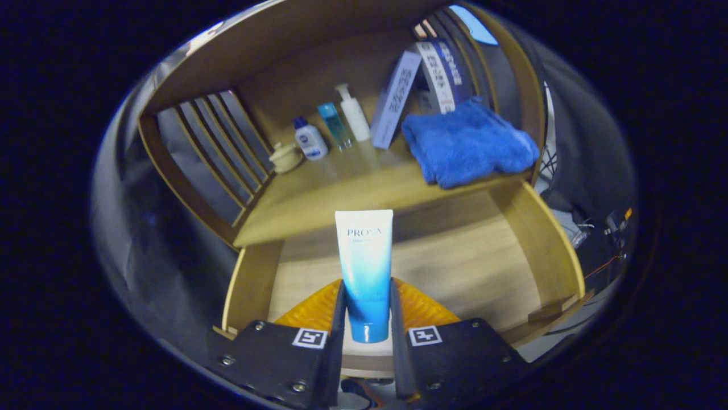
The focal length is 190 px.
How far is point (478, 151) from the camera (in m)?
0.20
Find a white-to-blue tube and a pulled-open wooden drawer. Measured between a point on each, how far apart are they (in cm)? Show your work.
White-to-blue tube: at (365, 267), depth ≈ 12.2 cm
Pulled-open wooden drawer: at (466, 267), depth ≈ 27.5 cm
Difference in the image plane ≈ 18.3 cm
Depth difference = 27.5 − 12.2 = 15.3 cm
Total distance = √(difference in the image plane² + depth difference²) = √(18.3² + 15.3²) = 23.9 cm
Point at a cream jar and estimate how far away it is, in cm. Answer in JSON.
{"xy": [285, 156], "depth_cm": 44.2}
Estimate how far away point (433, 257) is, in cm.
31.0
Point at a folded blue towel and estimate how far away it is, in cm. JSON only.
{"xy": [466, 142], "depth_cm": 21.9}
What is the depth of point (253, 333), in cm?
5.4
